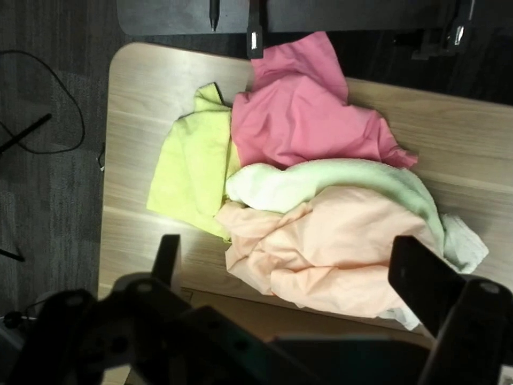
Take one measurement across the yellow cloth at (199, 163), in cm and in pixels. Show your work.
Actual size ≈ 22.7 cm
Endpoints: (187, 222), (216, 89)
Apparent size = √((216 - 187)² + (222 - 89)²) = 136 px
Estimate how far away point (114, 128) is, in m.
0.637
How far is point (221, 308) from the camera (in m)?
0.690
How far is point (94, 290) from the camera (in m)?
1.732
